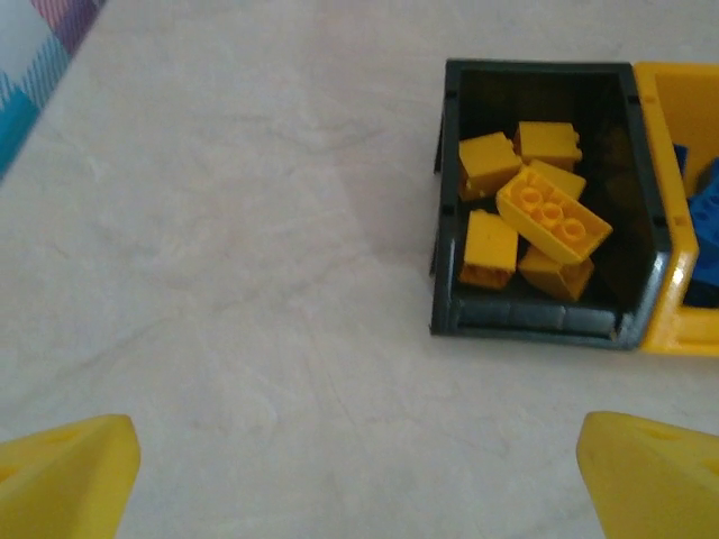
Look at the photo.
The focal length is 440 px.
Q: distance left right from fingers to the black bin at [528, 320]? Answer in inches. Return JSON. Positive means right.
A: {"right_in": 4.1}
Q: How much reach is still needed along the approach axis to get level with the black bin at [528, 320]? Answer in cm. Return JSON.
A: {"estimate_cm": 15.3}
